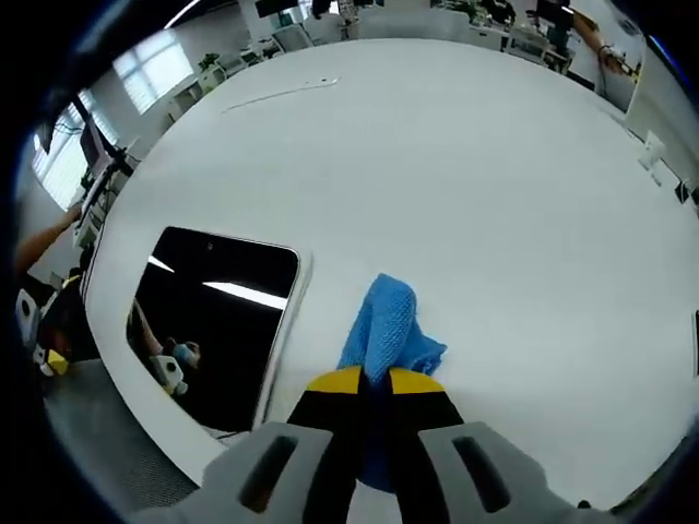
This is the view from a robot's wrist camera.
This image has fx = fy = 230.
Question: Tell me how far it is between the spot at (362, 287) and the spot at (419, 338). Measure in centimeters. Return JSON.
Answer: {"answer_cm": 5.3}

Question: The blue cleaning cloth seen at (384, 333) and the spot at (198, 122): which of them is farther from the lens? Return JSON.
Answer: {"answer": "spot at (198, 122)"}

Question: What is the distance between the camera and the spot at (509, 393)? Measure in centimeters. Return JSON.
Answer: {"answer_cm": 10.6}

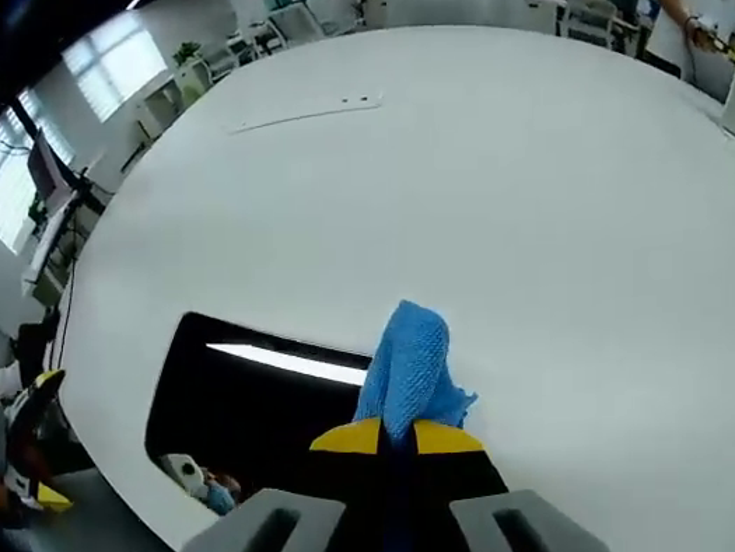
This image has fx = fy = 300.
Question: Tell me how far it is between the spot at (375, 83) and the cloth seen at (408, 369). Measure in centimeters. Return JSON.
Answer: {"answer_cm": 49.1}

Question: The cloth seen at (408, 369) and the spot at (154, 111): which of them is farther from the lens? Return JSON.
Answer: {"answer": "spot at (154, 111)"}

Question: What is the distance between the camera and the spot at (577, 444)? Measure in centimeters. Return JSON.
Answer: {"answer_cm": 12.7}

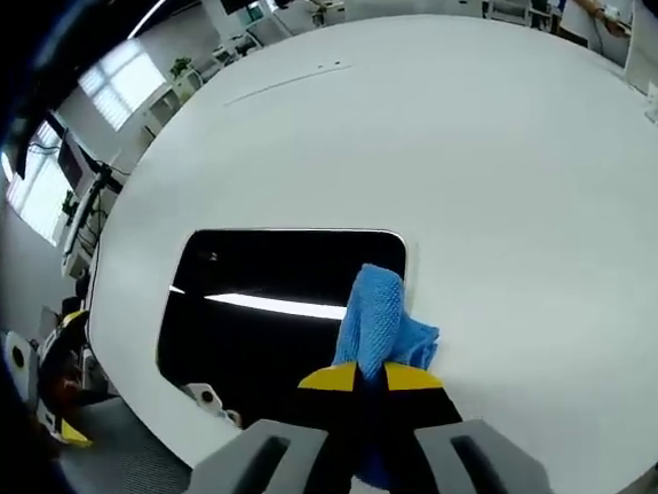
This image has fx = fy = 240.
Question: Tell me how far it is between the blue cleaning cloth seen at (378, 327) and the spot at (329, 56). Measure in centimeters. Return JSON.
Answer: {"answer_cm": 54.0}

Question: The spot at (412, 272) and the big round white table seen at (492, 149): which of them is farther from the lens? Return JSON.
Answer: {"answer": "big round white table seen at (492, 149)"}

Question: What is the distance between the camera and the blue cleaning cloth seen at (378, 327)? Measure in centimeters. Return JSON.
Answer: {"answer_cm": 10.2}

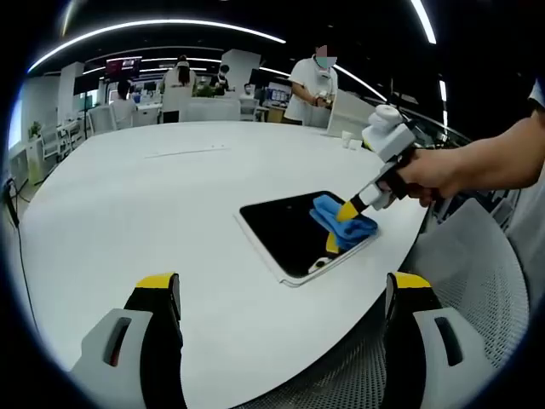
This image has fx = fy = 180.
Question: Tell me how far it is between the blue cleaning cloth seen at (341, 220) and the big white table seen at (145, 196). Measure in centimeters. Return JSON.
Answer: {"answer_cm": 37.3}

Question: The spot at (367, 291) and the blue cleaning cloth seen at (341, 220): which of them is farther from the lens? Return JSON.
Answer: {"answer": "blue cleaning cloth seen at (341, 220)"}

Question: What is the distance between the camera and the spot at (184, 88)? Measure in centimeters. Return JSON.
Answer: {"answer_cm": 172.6}

